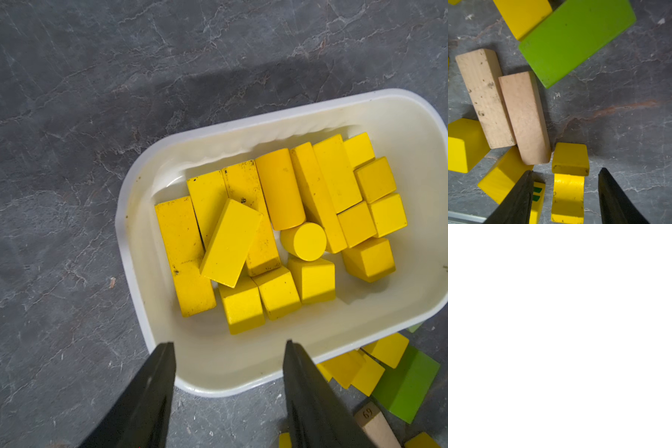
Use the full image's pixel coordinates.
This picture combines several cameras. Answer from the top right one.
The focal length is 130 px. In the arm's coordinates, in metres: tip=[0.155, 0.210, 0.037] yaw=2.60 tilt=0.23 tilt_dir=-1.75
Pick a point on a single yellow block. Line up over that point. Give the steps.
Single yellow block: pixel (567, 195)
Spot straight below the gripper: (565, 178)
Gap right in the image ~ 0.001 m
Gap up in the image ~ -0.029 m
Image right, in the arm's axes = (cos(yaw), sin(yaw)) = (cos(2.60), sin(2.60)) = (-0.857, 0.516)
Image up, in the arm's axes = (-sin(yaw), cos(yaw)) = (-0.516, -0.857)
Move = gap right * image right + gap up * image up = 0.001 * (-0.857, 0.516) + (-0.029) * (-0.516, -0.857) = (0.014, 0.025) m
Goal = tip + move = (0.155, 0.210) + (0.014, 0.025) = (0.169, 0.235) m
Length of the move = sqrt(0.014**2 + 0.025**2) = 0.029 m
Lined up before moving (within 0.02 m)? 0.029 >= 0.02, so no
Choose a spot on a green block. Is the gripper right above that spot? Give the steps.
Green block: pixel (576, 38)
Spot straight below the gripper: (565, 178)
Gap right in the image ~ 0.006 m
Gap up in the image ~ 0.091 m
Image right, in the arm's axes = (cos(yaw), sin(yaw)) = (cos(2.60), sin(2.60)) = (-0.857, 0.516)
Image up, in the arm's axes = (-sin(yaw), cos(yaw)) = (-0.516, -0.857)
Move = gap right * image right + gap up * image up = 0.006 * (-0.857, 0.516) + 0.091 * (-0.516, -0.857) = (-0.052, -0.075) m
Goal = tip + move = (0.155, 0.210) + (-0.052, -0.075) = (0.103, 0.135) m
Length of the move = sqrt((-0.052)**2 + (-0.075)**2) = 0.091 m
Lined up (within 0.02 m)? 0.091 >= 0.02, so no
